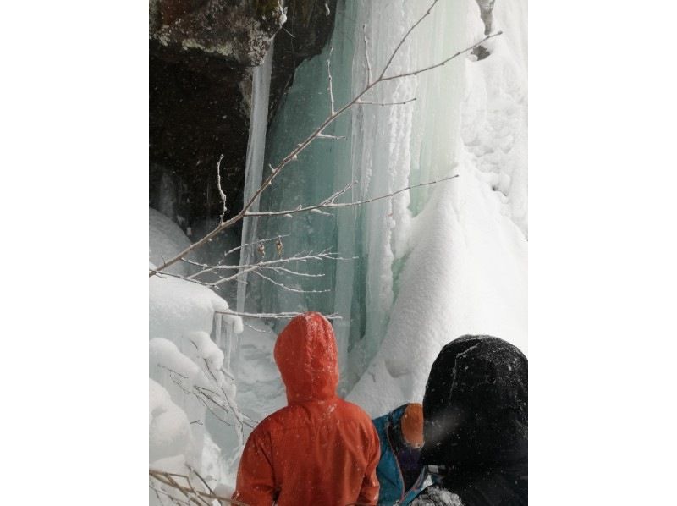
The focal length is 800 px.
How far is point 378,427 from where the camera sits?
73.5 inches

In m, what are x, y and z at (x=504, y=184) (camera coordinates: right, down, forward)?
(0.42, -0.17, 2.01)

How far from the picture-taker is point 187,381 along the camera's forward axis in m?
1.79

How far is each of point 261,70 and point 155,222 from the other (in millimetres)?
432

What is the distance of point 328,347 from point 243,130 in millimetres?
535

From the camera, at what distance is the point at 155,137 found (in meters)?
1.80

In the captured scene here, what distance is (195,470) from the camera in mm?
1785

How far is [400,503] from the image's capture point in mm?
1877

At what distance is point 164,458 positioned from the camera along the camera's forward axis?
5.89ft

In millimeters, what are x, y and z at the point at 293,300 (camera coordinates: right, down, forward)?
(-104, 110, 1844)

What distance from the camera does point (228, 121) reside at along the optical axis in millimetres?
1831

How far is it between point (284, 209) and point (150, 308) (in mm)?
376

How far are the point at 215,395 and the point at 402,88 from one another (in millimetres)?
846

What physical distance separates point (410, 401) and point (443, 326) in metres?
0.20

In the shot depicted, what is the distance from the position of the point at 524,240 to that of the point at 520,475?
0.58 m

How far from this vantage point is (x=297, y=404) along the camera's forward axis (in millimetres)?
1808

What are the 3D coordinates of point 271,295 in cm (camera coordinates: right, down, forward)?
(-15, 10, 183)

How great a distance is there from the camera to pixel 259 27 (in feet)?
6.06
